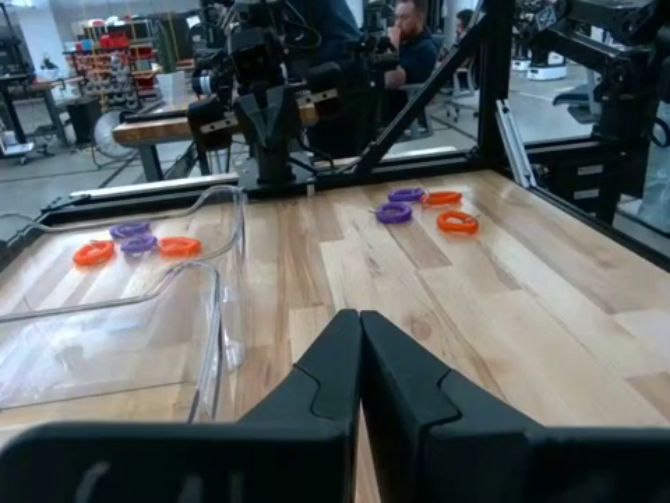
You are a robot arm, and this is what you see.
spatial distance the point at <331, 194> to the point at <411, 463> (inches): 26.2
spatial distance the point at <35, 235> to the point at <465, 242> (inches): 24.9
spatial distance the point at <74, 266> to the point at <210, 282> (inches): 8.5
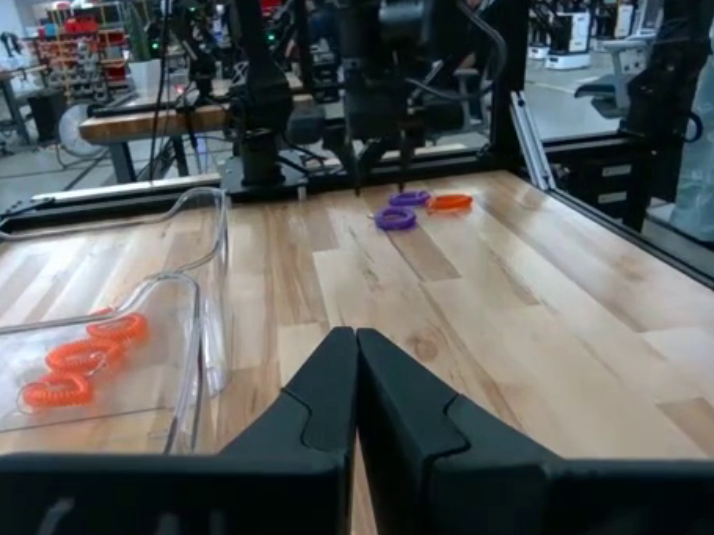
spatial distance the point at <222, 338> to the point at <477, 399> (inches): 8.1
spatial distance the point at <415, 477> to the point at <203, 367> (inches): 12.9
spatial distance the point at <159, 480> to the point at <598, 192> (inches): 35.0
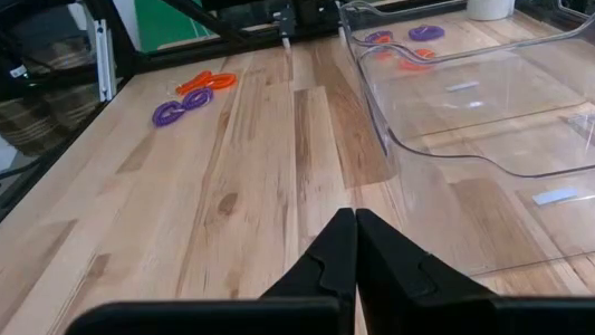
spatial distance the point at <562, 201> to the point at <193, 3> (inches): 25.6
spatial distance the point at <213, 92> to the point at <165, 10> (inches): 14.1
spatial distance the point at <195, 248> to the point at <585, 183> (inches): 12.7
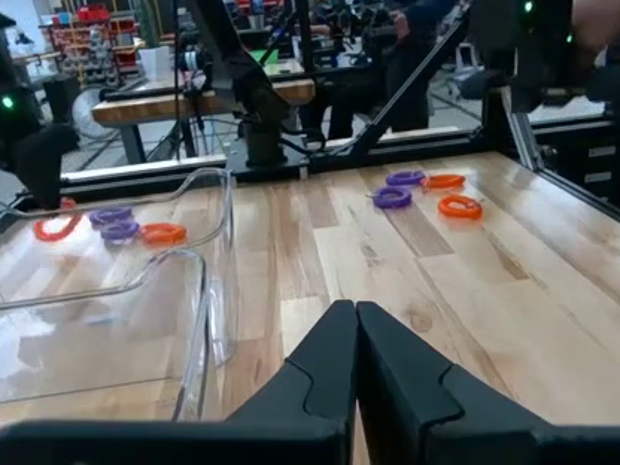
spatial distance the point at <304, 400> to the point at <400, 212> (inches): 20.8
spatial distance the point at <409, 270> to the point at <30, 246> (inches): 18.8
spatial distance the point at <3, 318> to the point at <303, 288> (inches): 11.0
